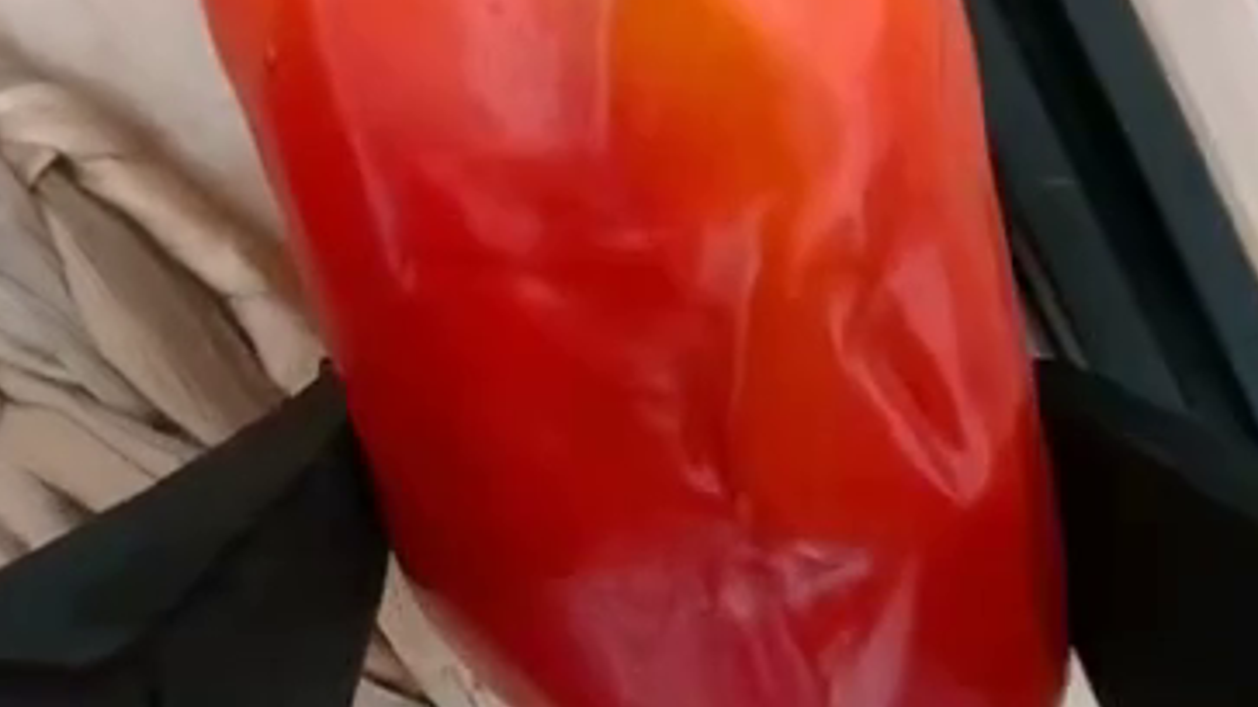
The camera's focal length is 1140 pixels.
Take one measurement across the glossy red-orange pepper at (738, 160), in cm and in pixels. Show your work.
True size ≈ 5.2 cm
Opposite edges: (325, 308), (978, 75)
Size in pixels = √((978 - 325)² + (308 - 75)²) = 693 px
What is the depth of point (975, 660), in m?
0.086
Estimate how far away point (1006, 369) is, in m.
0.086
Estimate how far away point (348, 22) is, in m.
0.076
